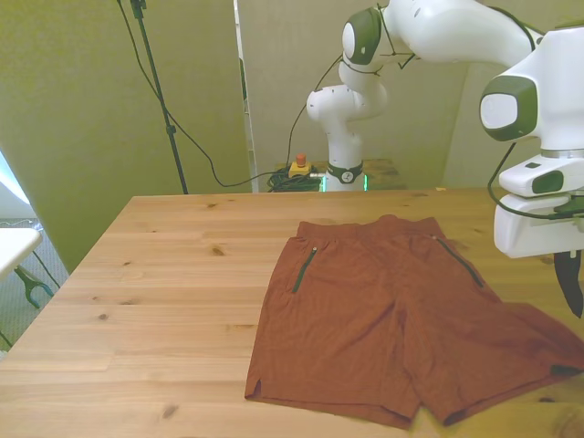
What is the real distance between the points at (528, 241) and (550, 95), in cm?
16.6
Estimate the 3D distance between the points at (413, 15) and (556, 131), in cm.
31.8
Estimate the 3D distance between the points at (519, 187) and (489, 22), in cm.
31.0
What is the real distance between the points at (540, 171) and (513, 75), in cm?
12.8
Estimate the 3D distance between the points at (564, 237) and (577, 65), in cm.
19.0
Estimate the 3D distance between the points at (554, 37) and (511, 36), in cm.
19.6
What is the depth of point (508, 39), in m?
0.558
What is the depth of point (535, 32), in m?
0.538
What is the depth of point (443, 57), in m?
0.607
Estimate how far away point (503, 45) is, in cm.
56.8
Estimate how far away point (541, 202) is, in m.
0.409
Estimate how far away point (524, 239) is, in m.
0.431
